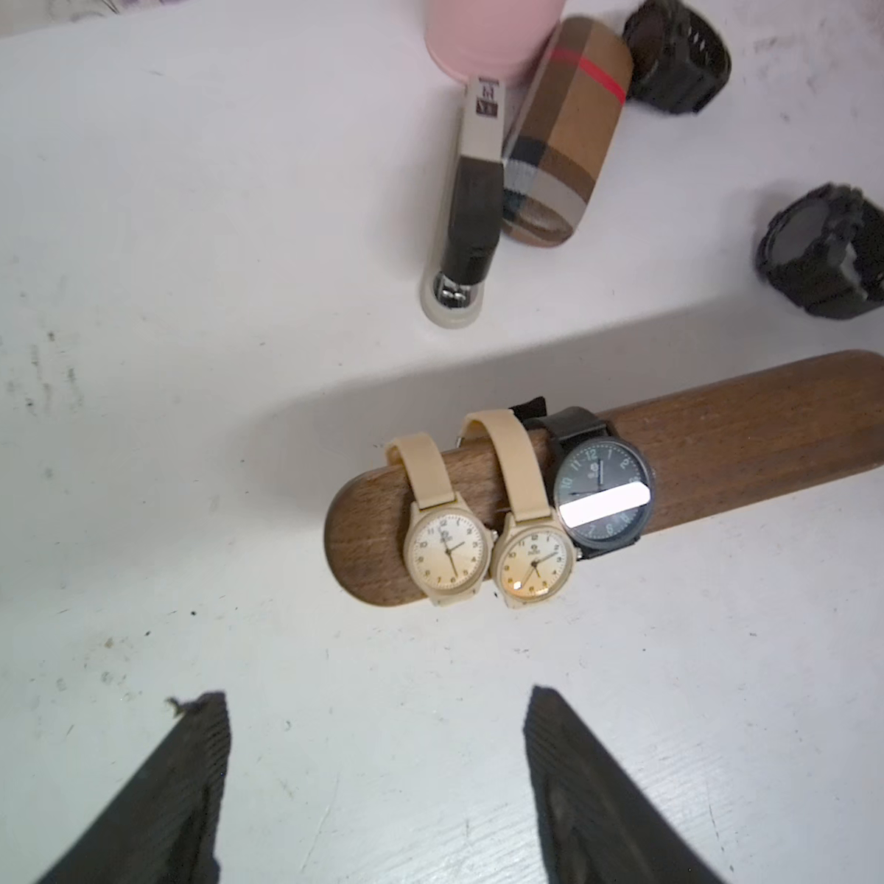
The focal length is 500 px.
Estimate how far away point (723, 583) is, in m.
0.270
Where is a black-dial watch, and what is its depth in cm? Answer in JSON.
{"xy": [604, 483], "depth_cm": 18.7}
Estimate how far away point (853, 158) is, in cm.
35.0
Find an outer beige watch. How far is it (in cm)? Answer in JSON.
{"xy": [446, 538], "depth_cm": 17.9}
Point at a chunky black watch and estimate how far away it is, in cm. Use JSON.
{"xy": [835, 253], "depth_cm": 27.7}
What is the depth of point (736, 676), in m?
0.258
